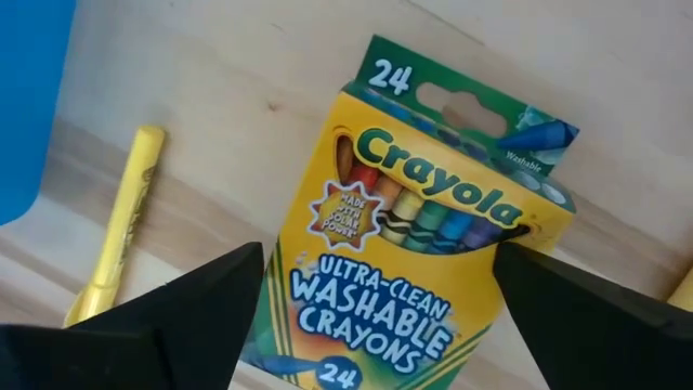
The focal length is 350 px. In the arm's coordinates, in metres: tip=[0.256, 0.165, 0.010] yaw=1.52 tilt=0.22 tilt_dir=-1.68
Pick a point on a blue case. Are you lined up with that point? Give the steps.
Blue case: pixel (35, 20)
Spot straight below the gripper: (382, 256)
Gap right in the picture ≈ -0.112 m
Gap up in the picture ≈ 0.069 m
Picture right, in the arm's axes = (cos(yaw), sin(yaw)) = (cos(1.52), sin(1.52)) = (0.051, 0.999)
Picture up, in the arm's axes = (-sin(yaw), cos(yaw)) = (-0.999, 0.051)
Move = gap right × picture right + gap up × picture up = -0.112 × (0.051, 0.999) + 0.069 × (-0.999, 0.051) = (-0.075, -0.108) m
Goal = tip + move = (0.256, 0.165) + (-0.075, -0.108) = (0.181, 0.057) m
Length of the move = √((-0.075)² + (-0.108)²) = 0.131 m
Lined up (within 0.02 m)? 0.131 ≥ 0.02, so no
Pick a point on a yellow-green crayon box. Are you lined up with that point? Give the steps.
Yellow-green crayon box: pixel (379, 307)
Spot straight below the gripper: (382, 256)
Gap right in the picture ≈ 0.001 m
Gap up in the picture ≈ -0.014 m
Picture right, in the arm's axes = (cos(yaw), sin(yaw)) = (cos(1.52), sin(1.52)) = (0.051, 0.999)
Picture up, in the arm's axes = (-sin(yaw), cos(yaw)) = (-0.999, 0.051)
Move = gap right × picture right + gap up × picture up = 0.001 × (0.051, 0.999) + (-0.014) × (-0.999, 0.051) = (0.014, 0.000) m
Goal = tip + move = (0.256, 0.165) + (0.014, 0.000) = (0.270, 0.165) m
Length of the move = √(0.014² + 0.000²) = 0.014 m
Lined up (within 0.02 m)? 0.014 < 0.02, so yes
